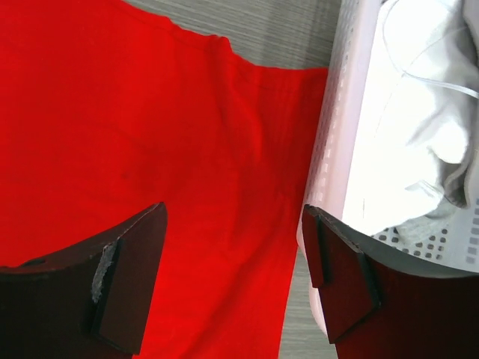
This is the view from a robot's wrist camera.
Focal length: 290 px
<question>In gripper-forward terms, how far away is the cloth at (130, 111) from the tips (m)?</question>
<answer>around 0.109 m</answer>
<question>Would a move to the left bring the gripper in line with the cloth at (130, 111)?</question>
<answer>yes</answer>
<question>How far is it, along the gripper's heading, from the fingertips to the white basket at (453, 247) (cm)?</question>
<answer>around 6.6 cm</answer>
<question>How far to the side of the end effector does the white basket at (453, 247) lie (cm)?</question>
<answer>23.5 cm right</answer>
